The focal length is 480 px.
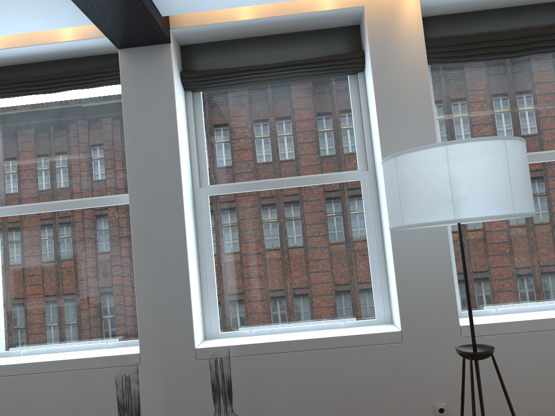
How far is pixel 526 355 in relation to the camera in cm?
324

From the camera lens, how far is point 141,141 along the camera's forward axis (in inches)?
138

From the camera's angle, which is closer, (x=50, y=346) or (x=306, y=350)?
(x=306, y=350)

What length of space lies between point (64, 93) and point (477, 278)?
3588 mm

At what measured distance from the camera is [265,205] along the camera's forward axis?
3749 mm

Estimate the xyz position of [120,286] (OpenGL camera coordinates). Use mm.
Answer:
(-1234, -618, -3767)

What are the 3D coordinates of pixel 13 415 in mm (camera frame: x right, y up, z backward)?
(-1866, -1467, -3402)

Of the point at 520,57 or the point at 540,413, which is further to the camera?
the point at 520,57

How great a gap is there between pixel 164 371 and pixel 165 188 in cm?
129

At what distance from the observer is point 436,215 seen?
2171 mm

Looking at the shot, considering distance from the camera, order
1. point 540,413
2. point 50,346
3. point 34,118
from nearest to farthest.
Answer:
point 540,413 < point 50,346 < point 34,118

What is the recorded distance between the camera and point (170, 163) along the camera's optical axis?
11.4 feet

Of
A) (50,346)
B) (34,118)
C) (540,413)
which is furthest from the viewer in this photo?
(34,118)

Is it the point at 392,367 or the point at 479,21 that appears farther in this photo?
the point at 479,21

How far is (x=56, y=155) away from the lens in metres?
3.91

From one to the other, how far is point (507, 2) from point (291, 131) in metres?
1.89

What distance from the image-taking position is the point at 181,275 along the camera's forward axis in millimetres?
3408

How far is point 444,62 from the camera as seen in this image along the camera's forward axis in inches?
146

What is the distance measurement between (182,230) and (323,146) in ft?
4.19

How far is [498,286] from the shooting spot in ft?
11.8

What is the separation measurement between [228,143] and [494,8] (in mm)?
2311

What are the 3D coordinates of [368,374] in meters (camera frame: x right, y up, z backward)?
(0.62, -1.14, -3.29)

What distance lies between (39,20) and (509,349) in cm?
387
